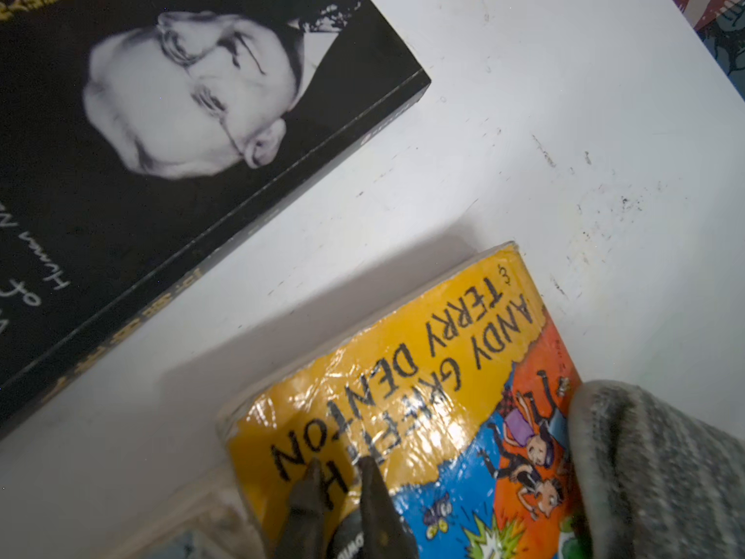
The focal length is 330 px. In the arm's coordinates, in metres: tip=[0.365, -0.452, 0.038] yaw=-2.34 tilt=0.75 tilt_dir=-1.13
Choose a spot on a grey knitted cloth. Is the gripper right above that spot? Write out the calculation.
Grey knitted cloth: at (695, 509)
Spot straight below the gripper: (338, 473)
Error right in the image ≈ 0.114 m
Error up in the image ≈ -0.015 m
Image right, in the arm's axes = (cos(yaw), sin(yaw)) = (cos(-2.34), sin(-2.34)) = (-0.696, -0.718)
Image up, in the arm's axes = (-sin(yaw), cos(yaw)) = (0.718, -0.696)
Move = error right × image right + error up × image up = 0.114 × (-0.696, -0.718) + (-0.015) × (0.718, -0.696) = (-0.090, -0.071) m
Target = tip + move = (0.365, -0.452) + (-0.090, -0.071) = (0.275, -0.523) m
Length of the move = √((-0.090)² + (-0.071)²) = 0.115 m
Lined up (within 0.02 m)? 0.115 ≥ 0.02, so no
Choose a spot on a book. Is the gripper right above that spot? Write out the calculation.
Book: at (90, 143)
Spot straight below the gripper: (338, 473)
Error right in the image ≈ -0.074 m
Error up in the image ≈ 0.088 m
Image right, in the arm's axes = (cos(yaw), sin(yaw)) = (cos(-2.34), sin(-2.34)) = (-0.696, -0.718)
Image up, in the arm's axes = (-sin(yaw), cos(yaw)) = (0.718, -0.696)
Move = error right × image right + error up × image up = -0.074 × (-0.696, -0.718) + 0.088 × (0.718, -0.696) = (0.115, -0.008) m
Target = tip + move = (0.365, -0.452) + (0.115, -0.008) = (0.480, -0.460) m
Length of the move = √(0.115² + (-0.008)²) = 0.115 m
Lined up (within 0.02 m)? 0.115 ≥ 0.02, so no
